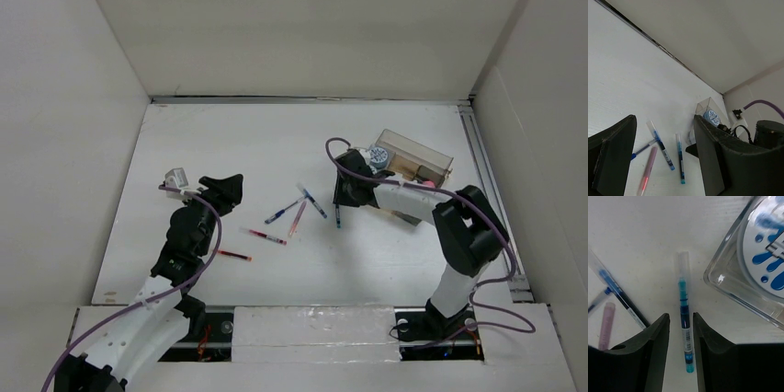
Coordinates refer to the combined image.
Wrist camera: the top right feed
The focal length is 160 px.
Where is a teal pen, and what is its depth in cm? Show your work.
Position in the image: (680, 159)
Edge pixels: (677, 133), (683, 184)
Apparent size = sqrt((683 - 677)^2 + (184 - 133)^2) = 51 px
Actual size: about 13.9 cm
Depth = focal length * actual size / apparent size = 160 * 13.9 / 51 = 43.6 cm
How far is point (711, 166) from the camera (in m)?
0.083
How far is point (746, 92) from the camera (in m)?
0.927
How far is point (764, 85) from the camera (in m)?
0.870
